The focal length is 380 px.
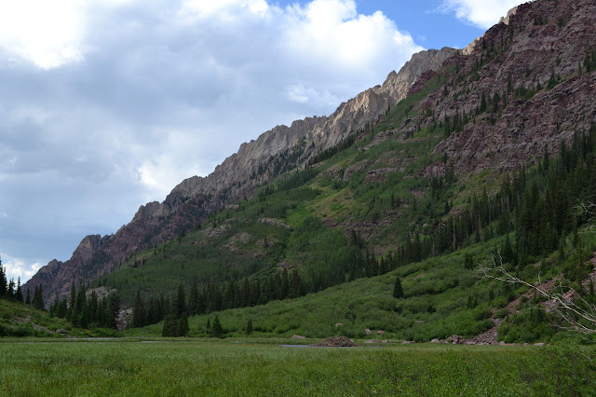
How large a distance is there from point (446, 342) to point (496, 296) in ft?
52.6

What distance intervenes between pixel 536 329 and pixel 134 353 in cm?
4921

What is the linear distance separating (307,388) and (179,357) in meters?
15.0

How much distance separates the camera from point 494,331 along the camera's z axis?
60375mm

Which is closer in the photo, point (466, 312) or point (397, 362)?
point (397, 362)

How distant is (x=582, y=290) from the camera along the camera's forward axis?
5206cm

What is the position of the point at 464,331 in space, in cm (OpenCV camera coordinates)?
(2846, 2272, 6544)

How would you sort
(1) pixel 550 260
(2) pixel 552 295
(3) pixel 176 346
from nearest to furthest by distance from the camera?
1. (2) pixel 552 295
2. (3) pixel 176 346
3. (1) pixel 550 260

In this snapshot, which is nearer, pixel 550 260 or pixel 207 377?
pixel 207 377

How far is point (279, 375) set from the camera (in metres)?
22.2

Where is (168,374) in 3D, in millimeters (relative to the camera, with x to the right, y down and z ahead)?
(-7218, 9754, 21234)

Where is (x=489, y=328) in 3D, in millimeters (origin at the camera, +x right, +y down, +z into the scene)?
(31313, 21257, 62531)

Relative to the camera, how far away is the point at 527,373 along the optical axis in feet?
66.7

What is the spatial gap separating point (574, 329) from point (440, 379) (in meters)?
5.98

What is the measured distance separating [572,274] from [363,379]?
185 ft

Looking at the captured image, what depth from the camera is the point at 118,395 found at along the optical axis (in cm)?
1517

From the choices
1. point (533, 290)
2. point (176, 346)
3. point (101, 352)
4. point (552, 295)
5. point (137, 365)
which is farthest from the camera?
point (533, 290)

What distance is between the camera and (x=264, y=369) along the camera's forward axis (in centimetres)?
2412

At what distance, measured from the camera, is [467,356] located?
26.5 metres

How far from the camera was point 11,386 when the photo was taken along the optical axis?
15.7 metres

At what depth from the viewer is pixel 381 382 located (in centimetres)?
1633

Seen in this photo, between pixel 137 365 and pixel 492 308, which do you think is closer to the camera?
pixel 137 365

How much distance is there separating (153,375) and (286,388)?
26.0 feet
